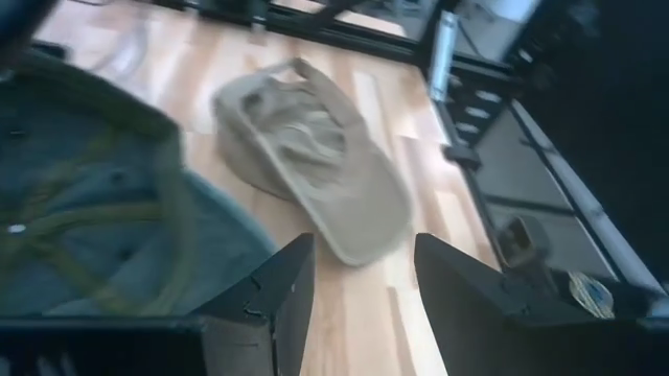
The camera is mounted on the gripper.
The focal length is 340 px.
So how far away from us is pixel (559,201) in this picture? Round it.
Roughly 81 inches.
Depth reading at pixel (461,71)? Round it.
It's 27 inches away.
At what distance from the camera does pixel (142,96) appear? Round it.
16 inches or so.
Which of the two, pixel (571,189) or pixel (327,203), is further from the camera?
Pixel (571,189) is more distant.
